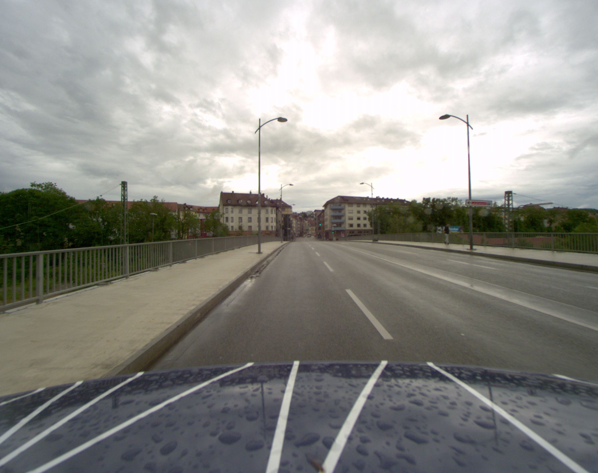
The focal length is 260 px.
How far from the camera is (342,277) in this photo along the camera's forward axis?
29.4ft

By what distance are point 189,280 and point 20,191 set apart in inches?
2902

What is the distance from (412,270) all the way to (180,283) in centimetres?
800

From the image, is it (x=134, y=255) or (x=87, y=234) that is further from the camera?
(x=87, y=234)

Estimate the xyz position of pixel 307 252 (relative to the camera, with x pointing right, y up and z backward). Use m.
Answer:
(0.61, -1.17, -18.88)

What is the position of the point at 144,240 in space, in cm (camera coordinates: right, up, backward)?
(-3655, -93, -6111)

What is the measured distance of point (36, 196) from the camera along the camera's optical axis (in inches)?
2191

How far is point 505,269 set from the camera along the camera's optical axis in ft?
33.2

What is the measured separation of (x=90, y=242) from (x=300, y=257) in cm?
6395

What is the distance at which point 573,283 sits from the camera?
758 cm

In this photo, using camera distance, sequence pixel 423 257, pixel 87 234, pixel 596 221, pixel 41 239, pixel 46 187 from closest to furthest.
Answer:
pixel 423 257, pixel 596 221, pixel 41 239, pixel 87 234, pixel 46 187

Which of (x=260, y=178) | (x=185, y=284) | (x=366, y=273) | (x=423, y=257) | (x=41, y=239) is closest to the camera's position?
(x=185, y=284)

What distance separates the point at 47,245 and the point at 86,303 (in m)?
67.8

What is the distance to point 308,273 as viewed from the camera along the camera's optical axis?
978 cm

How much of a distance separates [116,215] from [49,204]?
1491cm

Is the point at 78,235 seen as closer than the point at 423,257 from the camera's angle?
No

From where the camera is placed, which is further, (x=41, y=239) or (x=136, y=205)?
(x=136, y=205)

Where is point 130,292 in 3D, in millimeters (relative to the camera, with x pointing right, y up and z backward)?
(-4262, -1405, -6553)

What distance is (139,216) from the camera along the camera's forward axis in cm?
7044

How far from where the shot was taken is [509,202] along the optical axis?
2530 cm

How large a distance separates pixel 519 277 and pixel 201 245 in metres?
12.8

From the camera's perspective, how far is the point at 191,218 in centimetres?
6619

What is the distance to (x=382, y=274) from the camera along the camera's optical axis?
9092 millimetres
